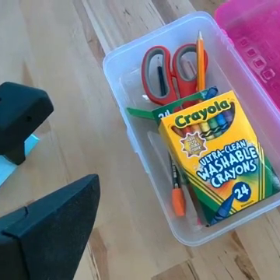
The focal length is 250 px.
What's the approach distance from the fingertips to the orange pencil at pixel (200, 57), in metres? 0.187 metres
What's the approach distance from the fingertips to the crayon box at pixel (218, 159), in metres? 0.092 metres
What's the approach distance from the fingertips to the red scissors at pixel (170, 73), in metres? 0.189 metres
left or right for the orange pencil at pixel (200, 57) right
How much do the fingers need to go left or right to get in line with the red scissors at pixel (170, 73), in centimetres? 1.1 centimetres to the left
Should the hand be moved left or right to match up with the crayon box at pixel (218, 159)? right
